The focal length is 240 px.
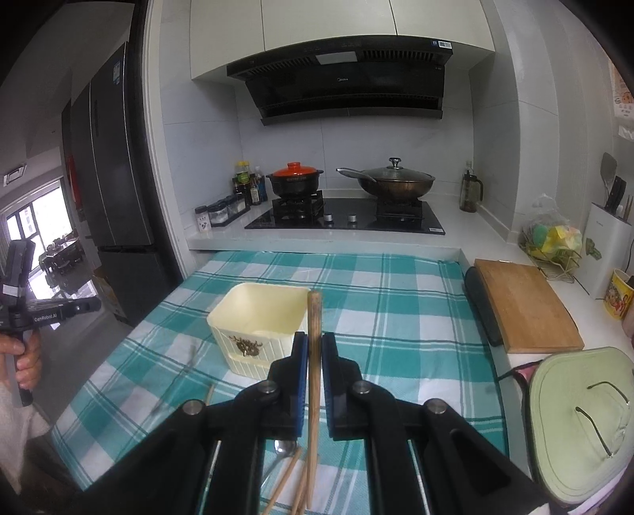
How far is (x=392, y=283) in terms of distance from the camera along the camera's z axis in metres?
0.61

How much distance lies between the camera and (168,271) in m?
0.96

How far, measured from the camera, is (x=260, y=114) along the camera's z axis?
43.04 inches

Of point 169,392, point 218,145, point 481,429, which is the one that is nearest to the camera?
point 481,429

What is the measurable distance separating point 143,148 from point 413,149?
1184 mm

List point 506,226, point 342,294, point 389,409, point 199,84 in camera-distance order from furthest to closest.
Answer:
point 199,84
point 506,226
point 342,294
point 389,409

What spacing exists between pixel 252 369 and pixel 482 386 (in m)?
0.40

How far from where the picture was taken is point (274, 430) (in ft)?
0.20

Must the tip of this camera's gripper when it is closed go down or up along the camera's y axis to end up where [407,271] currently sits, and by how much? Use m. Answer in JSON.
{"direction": "up", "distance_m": 0.043}

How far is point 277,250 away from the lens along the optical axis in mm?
816

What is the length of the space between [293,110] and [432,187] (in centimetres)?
78.5

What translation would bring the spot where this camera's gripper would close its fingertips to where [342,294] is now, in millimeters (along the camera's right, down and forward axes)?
(73, 13, 465)

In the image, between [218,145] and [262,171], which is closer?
[218,145]

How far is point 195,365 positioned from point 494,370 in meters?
0.58

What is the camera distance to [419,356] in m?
0.40

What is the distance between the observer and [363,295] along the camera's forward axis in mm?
583

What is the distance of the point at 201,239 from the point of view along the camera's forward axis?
894 millimetres

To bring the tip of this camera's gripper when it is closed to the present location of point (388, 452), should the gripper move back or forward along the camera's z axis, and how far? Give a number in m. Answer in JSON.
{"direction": "back", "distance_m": 0.085}

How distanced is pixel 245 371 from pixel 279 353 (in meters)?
0.11

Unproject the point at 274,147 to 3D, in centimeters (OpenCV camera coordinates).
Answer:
(-21.0, -68.5, 117.8)

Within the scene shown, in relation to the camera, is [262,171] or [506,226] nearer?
[506,226]

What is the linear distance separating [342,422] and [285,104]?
1222 millimetres

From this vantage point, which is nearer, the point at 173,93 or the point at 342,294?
the point at 342,294

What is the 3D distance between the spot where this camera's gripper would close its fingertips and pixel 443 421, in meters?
0.09

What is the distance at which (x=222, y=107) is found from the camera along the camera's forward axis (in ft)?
3.21

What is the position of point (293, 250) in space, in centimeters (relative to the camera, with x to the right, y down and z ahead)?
(-6.3, -7.8, 79.9)

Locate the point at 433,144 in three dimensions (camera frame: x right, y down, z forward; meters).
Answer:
(0.582, -0.628, 0.951)
